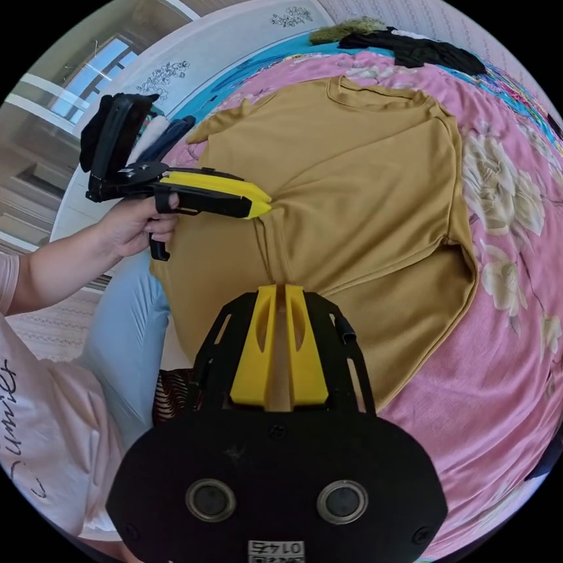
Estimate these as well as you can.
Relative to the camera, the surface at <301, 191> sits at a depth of 18.5 centimetres.
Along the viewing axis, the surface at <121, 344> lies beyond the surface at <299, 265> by 11.9 centimetres.
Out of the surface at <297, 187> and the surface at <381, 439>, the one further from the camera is the surface at <297, 187>.
